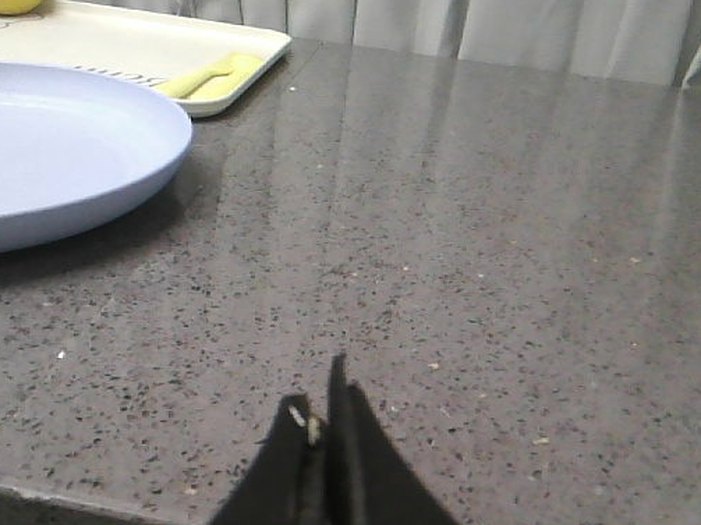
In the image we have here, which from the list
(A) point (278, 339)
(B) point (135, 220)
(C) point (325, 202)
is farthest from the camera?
(C) point (325, 202)

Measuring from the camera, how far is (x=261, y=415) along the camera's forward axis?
0.220 m

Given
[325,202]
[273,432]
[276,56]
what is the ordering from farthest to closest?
[276,56]
[325,202]
[273,432]

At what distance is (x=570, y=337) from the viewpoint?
0.283 meters

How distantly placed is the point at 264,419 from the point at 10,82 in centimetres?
31.5

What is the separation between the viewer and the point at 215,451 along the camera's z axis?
0.203 meters

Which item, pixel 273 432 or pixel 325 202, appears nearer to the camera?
pixel 273 432

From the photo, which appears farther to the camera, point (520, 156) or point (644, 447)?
point (520, 156)

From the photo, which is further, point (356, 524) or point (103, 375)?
point (103, 375)

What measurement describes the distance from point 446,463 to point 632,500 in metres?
0.054

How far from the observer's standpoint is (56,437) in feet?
0.655

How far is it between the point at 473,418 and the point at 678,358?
101mm

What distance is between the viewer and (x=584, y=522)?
7.86 inches

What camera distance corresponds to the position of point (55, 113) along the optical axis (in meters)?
0.411

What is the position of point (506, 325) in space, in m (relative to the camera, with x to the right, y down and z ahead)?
(0.064, 0.026, 0.286)

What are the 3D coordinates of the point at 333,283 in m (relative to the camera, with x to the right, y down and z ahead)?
(-0.007, 0.009, 0.297)

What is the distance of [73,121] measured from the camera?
40.6 cm

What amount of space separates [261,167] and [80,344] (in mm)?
190

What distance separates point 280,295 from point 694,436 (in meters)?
0.157

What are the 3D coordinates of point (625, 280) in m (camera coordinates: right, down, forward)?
(0.129, 0.008, 0.333)

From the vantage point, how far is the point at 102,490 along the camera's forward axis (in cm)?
18.6

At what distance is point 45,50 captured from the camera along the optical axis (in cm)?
56.0

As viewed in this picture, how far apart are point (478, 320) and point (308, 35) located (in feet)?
1.765
